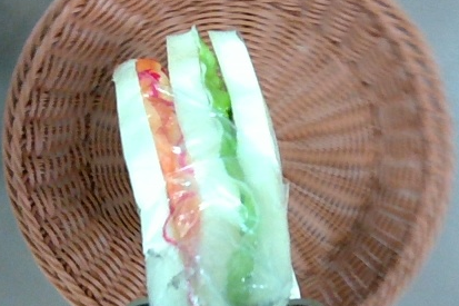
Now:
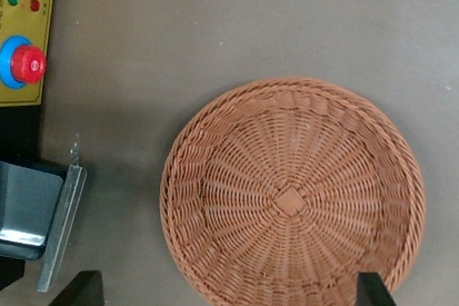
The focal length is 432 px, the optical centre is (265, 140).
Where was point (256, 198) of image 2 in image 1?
hidden
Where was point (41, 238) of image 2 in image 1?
out of view
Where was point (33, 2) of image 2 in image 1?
out of view
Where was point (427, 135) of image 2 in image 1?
out of view
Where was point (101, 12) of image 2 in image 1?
out of view
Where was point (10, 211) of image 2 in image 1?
out of view
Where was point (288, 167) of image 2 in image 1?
hidden
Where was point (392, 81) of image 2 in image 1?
[451, 36]
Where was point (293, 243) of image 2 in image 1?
hidden
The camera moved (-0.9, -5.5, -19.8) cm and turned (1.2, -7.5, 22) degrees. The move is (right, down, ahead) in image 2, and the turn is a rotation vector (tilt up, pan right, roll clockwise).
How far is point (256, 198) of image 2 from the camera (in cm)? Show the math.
Same point in image 1: hidden, so can't triangulate
Depth by eye ≈ 52.4 cm
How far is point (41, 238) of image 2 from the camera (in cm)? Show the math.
Same point in image 1: out of view, so can't triangulate
Depth by eye ≈ 50.3 cm
